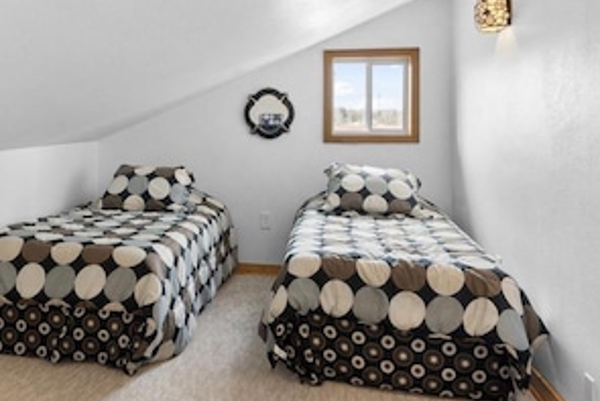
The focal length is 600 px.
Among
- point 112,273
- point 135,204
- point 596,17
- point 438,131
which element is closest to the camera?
point 596,17

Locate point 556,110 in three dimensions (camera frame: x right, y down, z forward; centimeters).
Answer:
(98, -36, 254)

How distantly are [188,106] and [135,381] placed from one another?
2.42 metres

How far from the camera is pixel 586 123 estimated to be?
2278mm

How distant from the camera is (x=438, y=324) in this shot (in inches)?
106

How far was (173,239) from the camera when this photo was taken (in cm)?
311

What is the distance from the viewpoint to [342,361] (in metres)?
2.77

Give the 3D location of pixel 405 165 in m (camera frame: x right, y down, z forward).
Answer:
(0.74, -0.27, 4.62)

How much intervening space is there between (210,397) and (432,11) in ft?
10.5

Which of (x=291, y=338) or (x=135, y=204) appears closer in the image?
(x=291, y=338)

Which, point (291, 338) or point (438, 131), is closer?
point (291, 338)

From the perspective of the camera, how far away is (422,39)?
14.8 ft

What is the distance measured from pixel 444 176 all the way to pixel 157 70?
2.63 m

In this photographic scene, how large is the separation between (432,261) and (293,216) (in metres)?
1.90

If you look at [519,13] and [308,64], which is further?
[308,64]

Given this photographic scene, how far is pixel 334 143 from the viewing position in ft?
15.0

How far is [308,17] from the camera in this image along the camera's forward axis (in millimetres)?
2999

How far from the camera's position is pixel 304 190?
4626 mm

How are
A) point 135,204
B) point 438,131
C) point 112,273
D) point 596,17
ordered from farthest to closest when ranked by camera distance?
point 438,131, point 135,204, point 112,273, point 596,17

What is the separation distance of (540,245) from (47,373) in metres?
2.19

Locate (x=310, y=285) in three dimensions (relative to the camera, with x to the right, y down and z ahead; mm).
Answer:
(26, 358, 2735)

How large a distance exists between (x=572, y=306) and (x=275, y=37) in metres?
1.79

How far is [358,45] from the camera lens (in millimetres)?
4521
